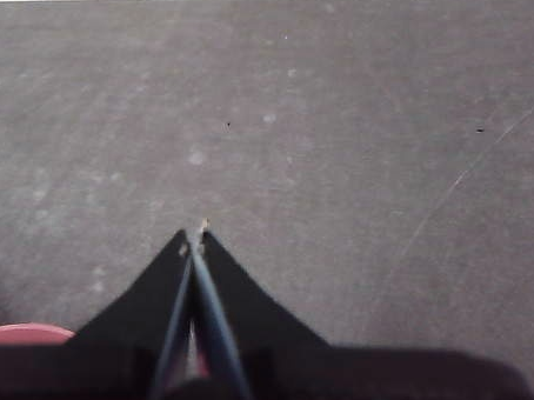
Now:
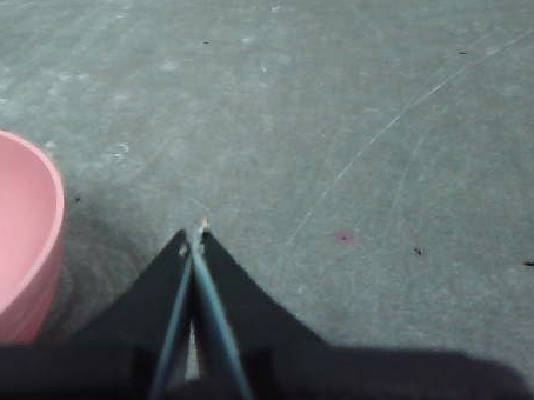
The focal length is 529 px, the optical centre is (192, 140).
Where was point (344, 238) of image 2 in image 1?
hidden
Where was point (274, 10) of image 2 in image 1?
[291, 74]
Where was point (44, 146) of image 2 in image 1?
[92, 273]
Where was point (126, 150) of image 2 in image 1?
hidden
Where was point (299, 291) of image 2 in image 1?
out of view
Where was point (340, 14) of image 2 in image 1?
[356, 79]
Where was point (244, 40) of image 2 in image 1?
[265, 119]
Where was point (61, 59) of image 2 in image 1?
[91, 153]
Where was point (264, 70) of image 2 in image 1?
[289, 160]
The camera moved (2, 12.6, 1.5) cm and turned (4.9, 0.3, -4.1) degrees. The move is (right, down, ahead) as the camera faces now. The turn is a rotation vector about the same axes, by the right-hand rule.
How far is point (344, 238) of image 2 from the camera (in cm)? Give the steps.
Same point in image 1: hidden, so can't triangulate
Depth by eye ~ 29.1 cm
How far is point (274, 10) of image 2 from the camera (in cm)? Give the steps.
Same point in image 1: (291, 74)
Lens distortion: small
Corrected for the turn = (291, 74) rotated by (-4.9, -0.3, 4.1) degrees = (290, 127)
Parallax in y = 127 - 10 = 117 px
Pixels from centre = 127 - 140 = -13 px
Depth = (focal length * move down - pixels from centre * move ahead) / parallax = (529 * 12.6 - (-13) * 1.5) / 117 = (6665.4 - (-19.5)) / 117 = 6684.9 / 117 = 57.1 cm
